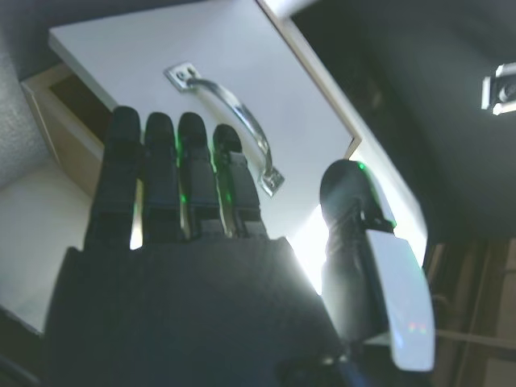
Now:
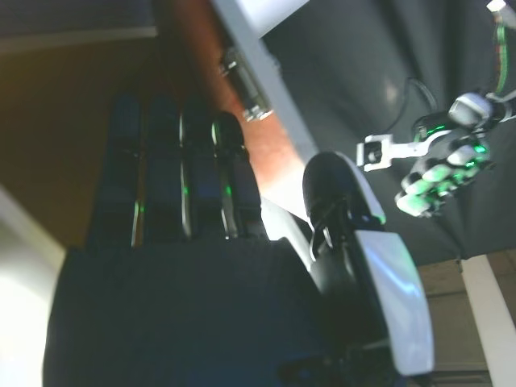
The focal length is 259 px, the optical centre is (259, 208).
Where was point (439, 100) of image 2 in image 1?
out of view
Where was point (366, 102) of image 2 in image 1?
[506, 21]
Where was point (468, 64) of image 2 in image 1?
out of view
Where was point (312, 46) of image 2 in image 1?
out of view
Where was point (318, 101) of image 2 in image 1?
[435, 31]
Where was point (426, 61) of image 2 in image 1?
out of view
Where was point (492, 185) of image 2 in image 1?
out of view
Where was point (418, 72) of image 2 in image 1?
out of view
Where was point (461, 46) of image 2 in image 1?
out of view
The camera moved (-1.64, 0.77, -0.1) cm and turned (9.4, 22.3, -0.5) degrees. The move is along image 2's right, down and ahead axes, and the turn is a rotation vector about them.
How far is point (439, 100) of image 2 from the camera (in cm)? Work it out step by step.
Same point in image 1: out of view, so can't triangulate
Depth by eye ≈ 69.2 cm
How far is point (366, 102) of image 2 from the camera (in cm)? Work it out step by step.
Same point in image 1: (506, 21)
Lens distortion: too large to triangulate
Depth by eye ≈ 74.7 cm
